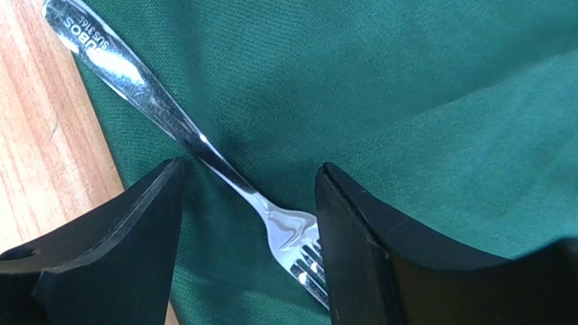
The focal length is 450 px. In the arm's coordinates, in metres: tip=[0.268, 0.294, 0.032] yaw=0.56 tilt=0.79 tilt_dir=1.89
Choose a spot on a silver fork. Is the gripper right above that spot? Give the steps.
Silver fork: at (87, 36)
Going straight down, the gripper lands at: (238, 164)
Error right in the image ≈ -0.050 m
Error up in the image ≈ 0.046 m
Image right, in the arm's axes = (cos(yaw), sin(yaw)) = (cos(0.56), sin(0.56)) = (0.847, 0.531)
Image up, in the arm's axes = (-sin(yaw), cos(yaw)) = (-0.531, 0.847)
Move = error right × image right + error up × image up = -0.050 × (0.847, 0.531) + 0.046 × (-0.531, 0.847) = (-0.067, 0.012) m
Target = tip + move = (0.268, 0.294) + (-0.067, 0.012) = (0.201, 0.306) m
Distance to move = √((-0.067)² + 0.012²) = 0.068 m
Lined up (within 0.02 m)? 0.068 ≥ 0.02, so no
